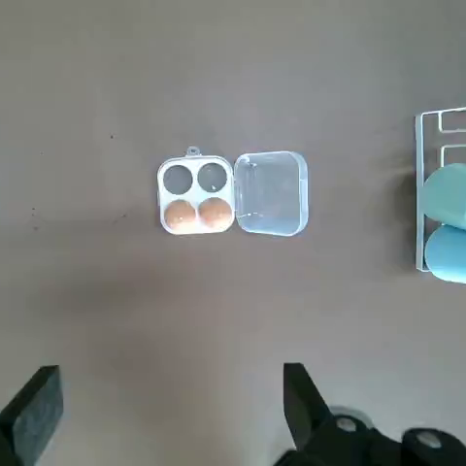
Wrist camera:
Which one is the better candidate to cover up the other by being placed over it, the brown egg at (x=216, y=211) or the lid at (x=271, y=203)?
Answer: the lid
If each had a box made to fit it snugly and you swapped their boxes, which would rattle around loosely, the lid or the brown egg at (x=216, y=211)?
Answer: the brown egg
